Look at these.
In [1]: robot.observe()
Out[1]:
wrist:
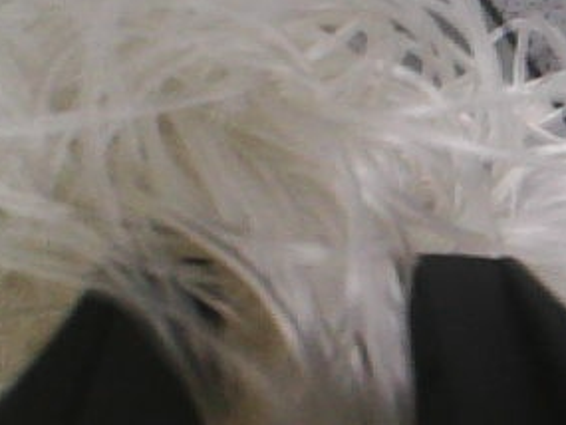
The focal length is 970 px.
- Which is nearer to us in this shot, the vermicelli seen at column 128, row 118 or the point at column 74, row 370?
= point at column 74, row 370
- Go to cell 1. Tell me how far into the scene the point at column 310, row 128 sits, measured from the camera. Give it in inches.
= 5
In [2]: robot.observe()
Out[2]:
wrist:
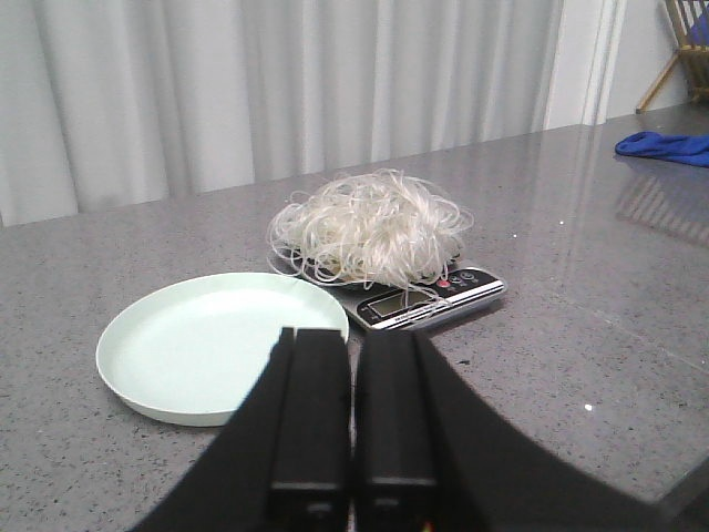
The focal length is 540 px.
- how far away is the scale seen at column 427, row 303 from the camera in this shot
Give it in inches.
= 18
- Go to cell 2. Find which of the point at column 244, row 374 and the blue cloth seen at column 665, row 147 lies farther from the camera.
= blue cloth seen at column 665, row 147
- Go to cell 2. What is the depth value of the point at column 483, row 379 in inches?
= 16
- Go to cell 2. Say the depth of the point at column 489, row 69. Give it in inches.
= 40
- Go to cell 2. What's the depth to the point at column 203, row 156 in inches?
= 31
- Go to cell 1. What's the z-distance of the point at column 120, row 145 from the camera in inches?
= 5
